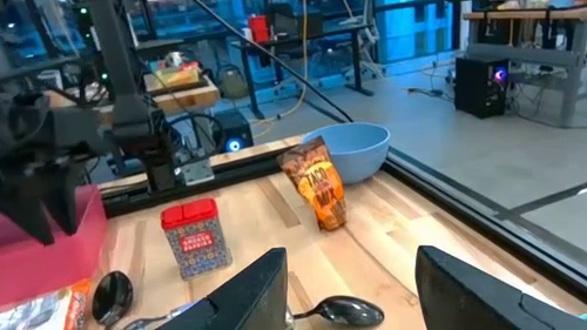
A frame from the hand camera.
Looking down the gripper's axis, the fingertips are behind the small orange-brown packet by 40 cm.
From the fingertips, the distance to the small red spice tin at column 190, row 223 comes to 37 cm.
To line up with the small orange-brown packet, the gripper must shift left.
